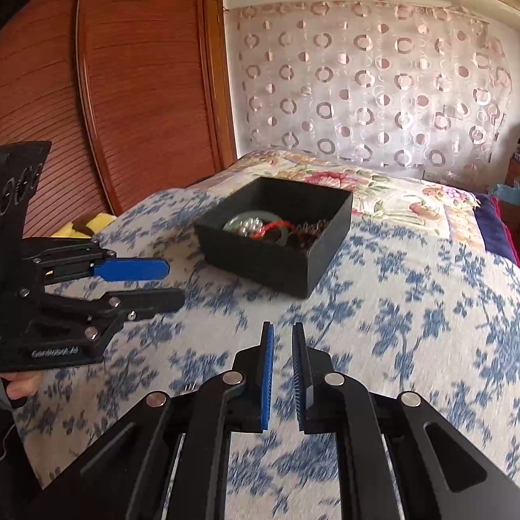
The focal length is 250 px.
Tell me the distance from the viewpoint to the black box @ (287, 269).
About 8.1 inches.

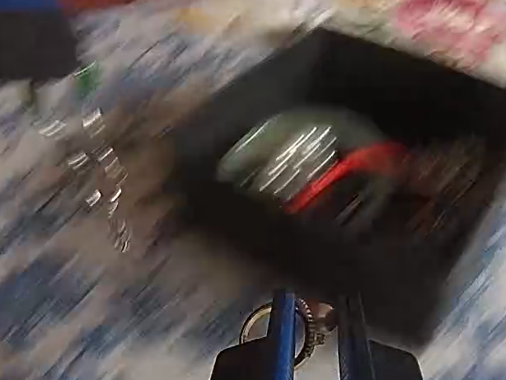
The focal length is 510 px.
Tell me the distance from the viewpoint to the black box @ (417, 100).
About 10.4 inches.

